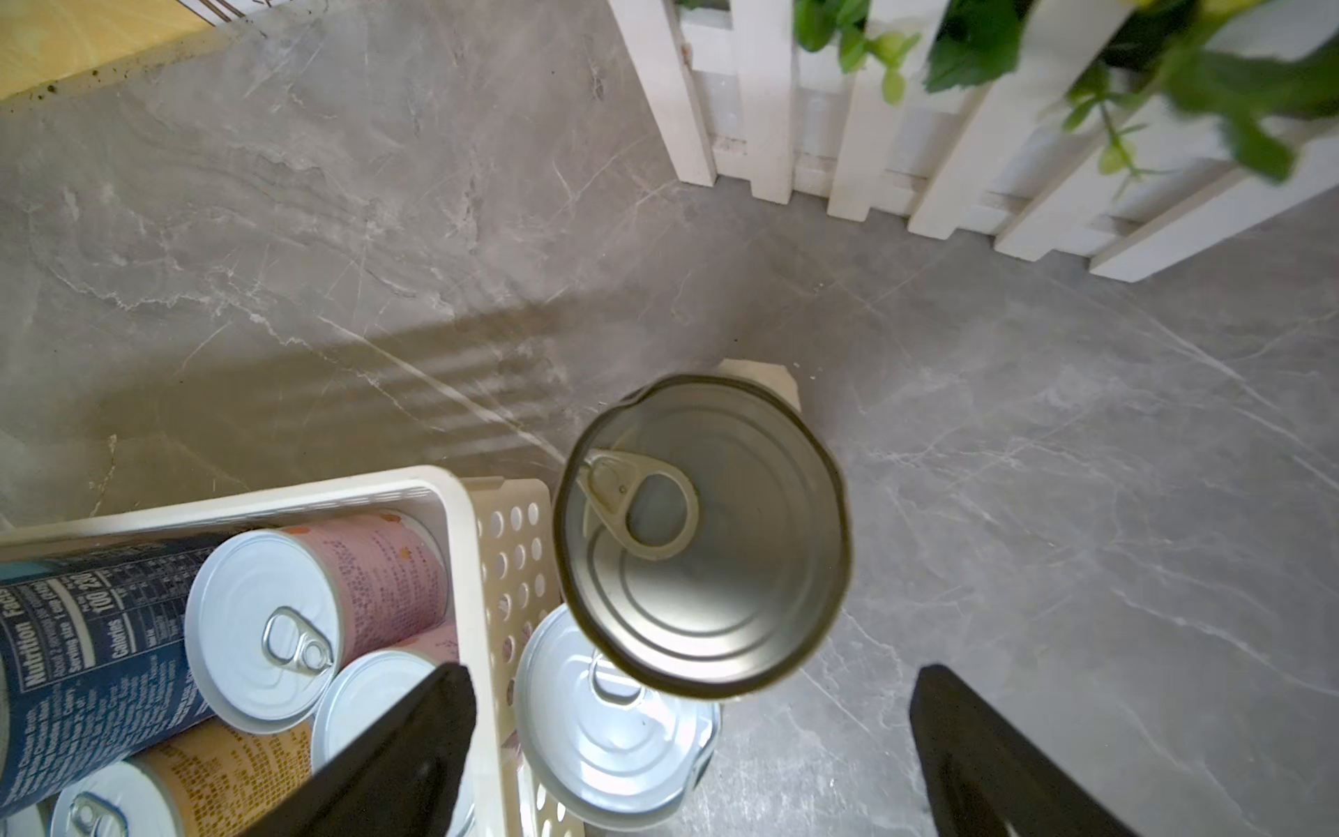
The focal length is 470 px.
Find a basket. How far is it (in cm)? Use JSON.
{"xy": [490, 515], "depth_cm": 16.9}
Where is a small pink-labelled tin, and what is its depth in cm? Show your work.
Pixel: (314, 594)
Opposite edges: (257, 530), (349, 662)
Span in the image = sqrt((349 - 257)^2 + (662 - 530)^2) = 161 px
True span ≈ 6.4 cm
Distance from the camera = focal length * true span / span in the image = 470 * 6.4 / 161 = 18.7 cm
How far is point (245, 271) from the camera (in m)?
0.280
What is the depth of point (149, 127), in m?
0.300
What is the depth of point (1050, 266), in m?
0.200
